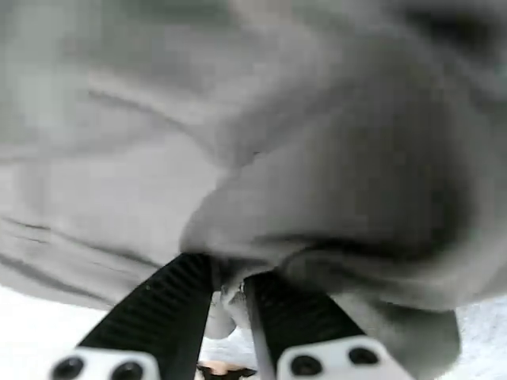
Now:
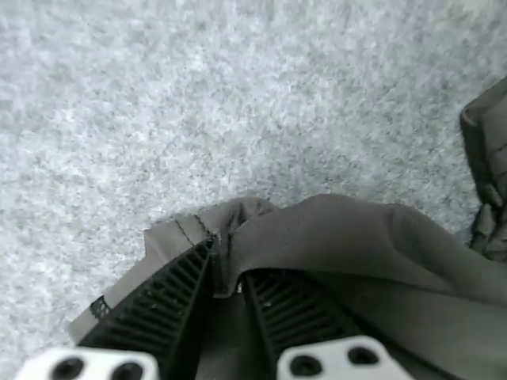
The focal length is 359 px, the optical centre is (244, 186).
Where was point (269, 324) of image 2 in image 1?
on the gripper
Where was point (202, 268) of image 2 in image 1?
on the gripper
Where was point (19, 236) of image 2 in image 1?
out of view
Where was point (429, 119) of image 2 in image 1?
out of view
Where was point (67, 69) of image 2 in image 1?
out of view
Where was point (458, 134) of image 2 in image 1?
out of view
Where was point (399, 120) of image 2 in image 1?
out of view
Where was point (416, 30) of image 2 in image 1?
out of view
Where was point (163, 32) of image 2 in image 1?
out of view
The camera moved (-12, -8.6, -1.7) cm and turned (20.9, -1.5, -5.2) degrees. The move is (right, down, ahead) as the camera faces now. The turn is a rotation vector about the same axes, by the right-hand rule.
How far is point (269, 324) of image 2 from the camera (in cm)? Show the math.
In image 1: it moves with the camera, so can't triangulate
Depth: about 8.8 cm
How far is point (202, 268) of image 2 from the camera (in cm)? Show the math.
In image 1: it moves with the camera, so can't triangulate
Depth: about 11.1 cm
